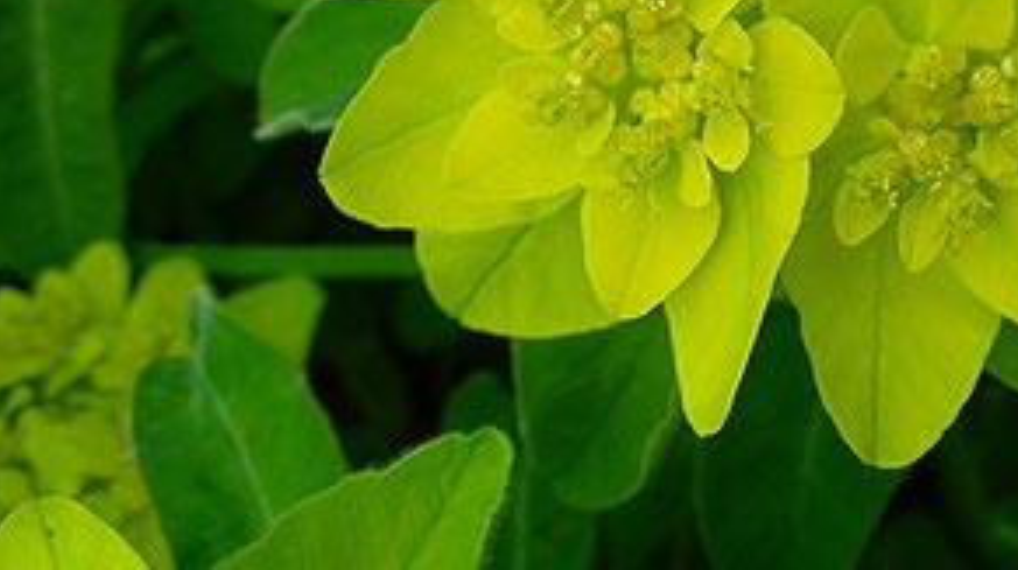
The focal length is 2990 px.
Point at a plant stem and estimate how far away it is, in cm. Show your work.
Location: (292, 260)
Edges: (138, 257), (414, 264)
Span in the image = sqrt((414 - 138)^2 + (264 - 257)^2) = 276 px
True span: about 2.1 cm
Depth = focal length * true span / span in the image = 2990 * 2.1 / 276 = 22.8 cm
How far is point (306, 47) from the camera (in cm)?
19.1
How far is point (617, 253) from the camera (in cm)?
16.2
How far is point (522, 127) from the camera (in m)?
0.163
